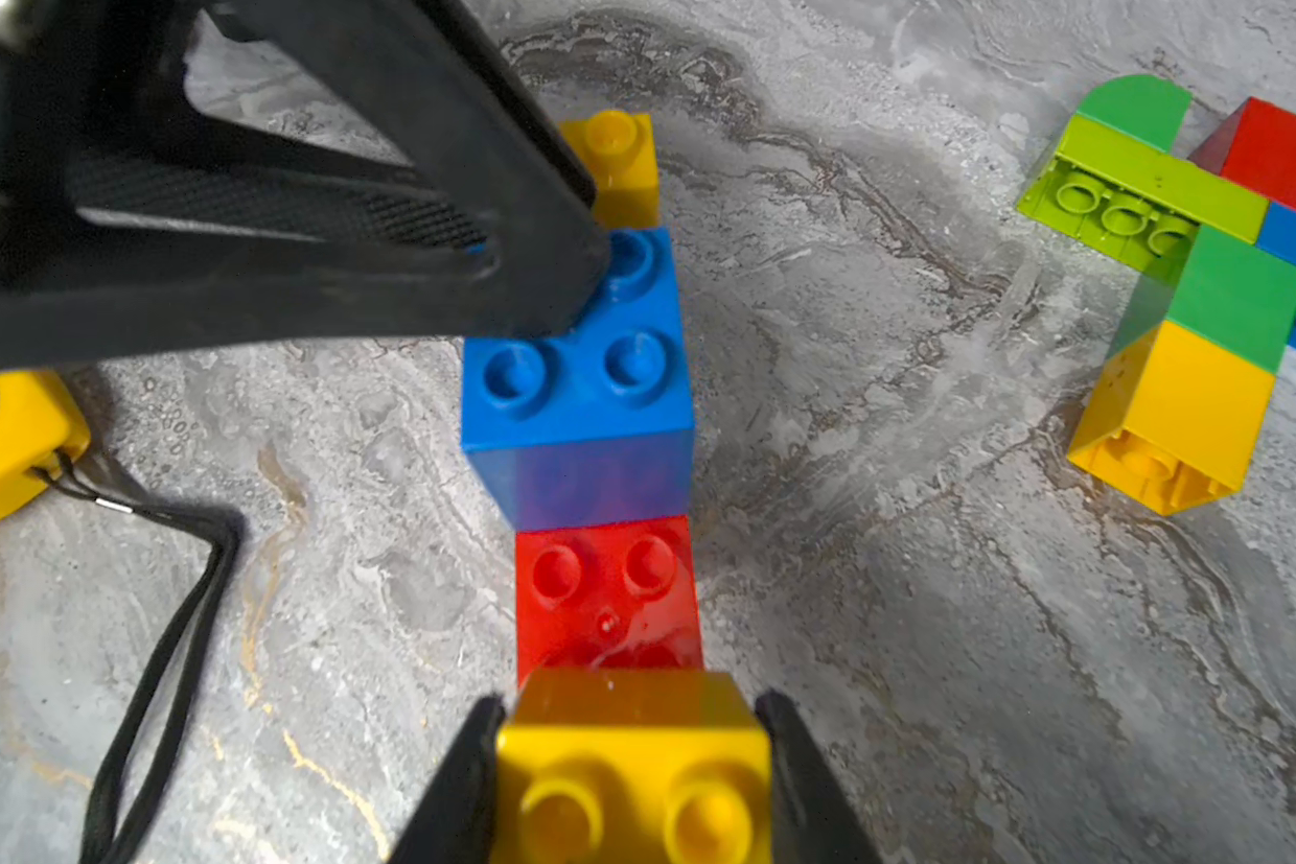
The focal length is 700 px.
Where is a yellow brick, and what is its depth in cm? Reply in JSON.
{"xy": [617, 163], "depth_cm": 12.3}
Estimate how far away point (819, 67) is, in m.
0.29
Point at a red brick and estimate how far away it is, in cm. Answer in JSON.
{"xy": [606, 591], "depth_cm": 11.6}
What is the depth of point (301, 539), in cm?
22.5
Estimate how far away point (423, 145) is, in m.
0.08
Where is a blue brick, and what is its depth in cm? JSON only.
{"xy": [580, 369], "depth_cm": 9.6}
